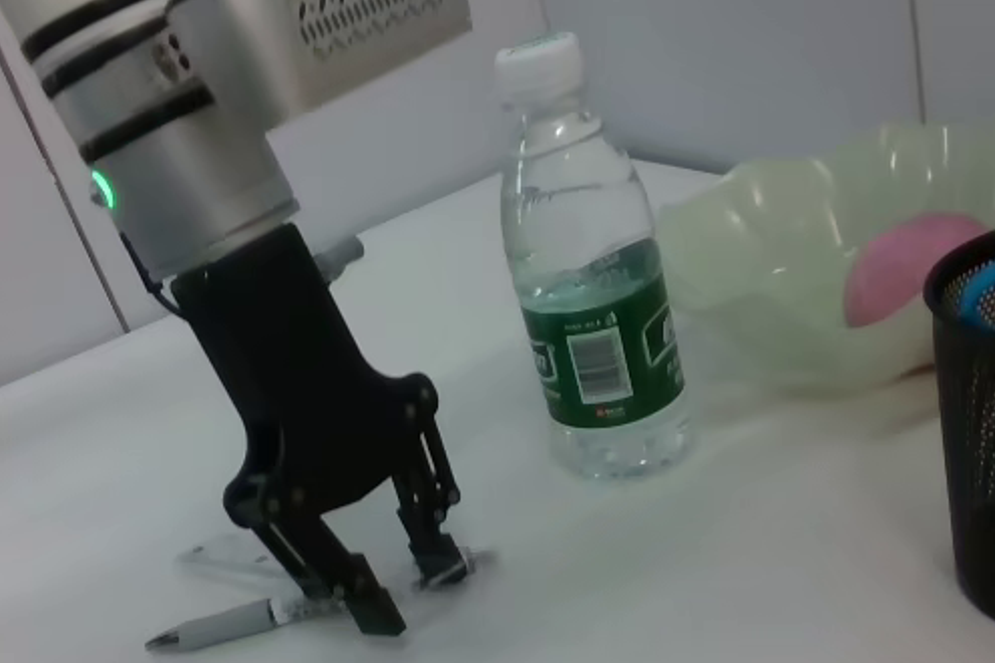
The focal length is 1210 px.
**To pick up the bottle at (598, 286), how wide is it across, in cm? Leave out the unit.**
5.8

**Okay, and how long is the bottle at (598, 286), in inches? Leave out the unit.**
7.0

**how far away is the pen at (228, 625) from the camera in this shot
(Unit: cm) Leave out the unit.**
49.3

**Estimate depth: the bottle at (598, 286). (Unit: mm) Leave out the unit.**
474

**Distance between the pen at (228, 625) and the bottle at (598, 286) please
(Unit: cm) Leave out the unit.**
20.1

